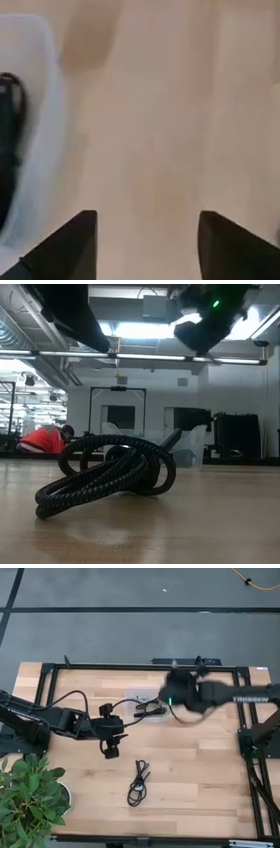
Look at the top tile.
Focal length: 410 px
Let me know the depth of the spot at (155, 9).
41.1 centimeters.
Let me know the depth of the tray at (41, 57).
39.4 centimeters.
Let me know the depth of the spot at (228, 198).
30.3 centimeters.
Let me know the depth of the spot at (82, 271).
8.3 centimeters.
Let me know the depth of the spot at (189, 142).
33.0 centimeters.
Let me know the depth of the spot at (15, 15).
42.6 centimeters.
